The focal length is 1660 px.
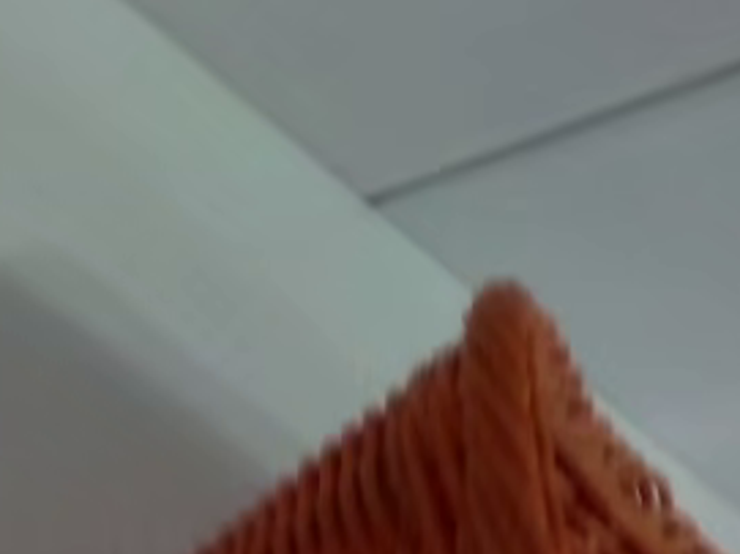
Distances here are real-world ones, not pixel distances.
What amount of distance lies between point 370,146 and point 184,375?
5.34 inches

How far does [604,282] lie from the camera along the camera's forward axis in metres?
0.607

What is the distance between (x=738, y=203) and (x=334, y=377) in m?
0.161

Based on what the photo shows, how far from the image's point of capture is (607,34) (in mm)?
469

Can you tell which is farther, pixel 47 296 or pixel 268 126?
pixel 268 126

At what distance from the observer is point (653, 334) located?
0.649 meters

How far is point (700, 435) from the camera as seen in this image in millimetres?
732

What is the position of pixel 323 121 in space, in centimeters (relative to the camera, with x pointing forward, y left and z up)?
(49.7, 1.3, 4.6)

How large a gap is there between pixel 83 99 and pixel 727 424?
15.81 inches

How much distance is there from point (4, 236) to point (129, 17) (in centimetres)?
10.5

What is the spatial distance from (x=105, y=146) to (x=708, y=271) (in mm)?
272

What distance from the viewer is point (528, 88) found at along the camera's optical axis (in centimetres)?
49.1

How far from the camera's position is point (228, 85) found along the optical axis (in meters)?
0.475

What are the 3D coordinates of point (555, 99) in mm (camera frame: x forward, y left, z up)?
(497, -54, 52)

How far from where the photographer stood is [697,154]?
20.87 inches

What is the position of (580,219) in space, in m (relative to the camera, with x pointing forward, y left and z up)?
(0.566, -0.069, 0.019)

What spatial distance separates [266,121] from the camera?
493 mm

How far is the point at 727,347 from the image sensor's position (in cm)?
65.9

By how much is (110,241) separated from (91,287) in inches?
0.71
